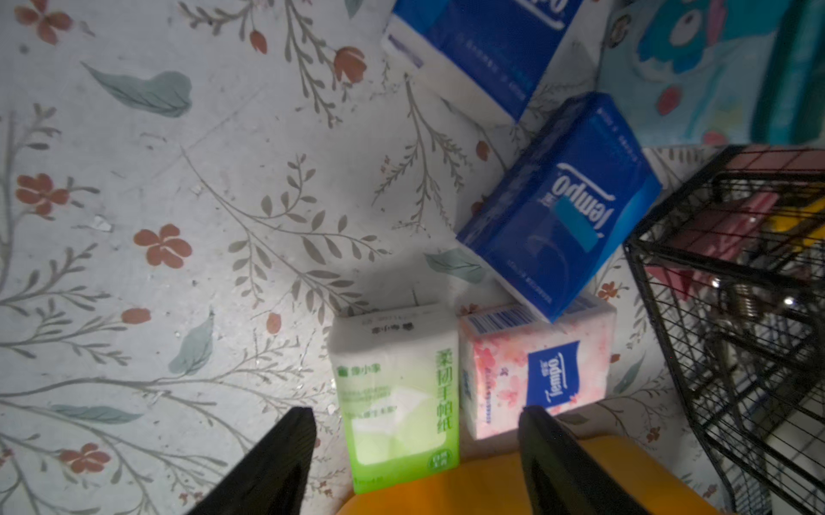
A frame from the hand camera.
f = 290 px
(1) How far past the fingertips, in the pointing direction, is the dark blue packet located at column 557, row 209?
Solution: 4.4 centimetres
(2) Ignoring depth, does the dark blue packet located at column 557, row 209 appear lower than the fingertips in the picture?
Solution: no
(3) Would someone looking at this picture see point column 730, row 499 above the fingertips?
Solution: no
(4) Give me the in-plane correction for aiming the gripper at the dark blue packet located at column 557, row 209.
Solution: right 5.6 centimetres, then up 5.3 centimetres
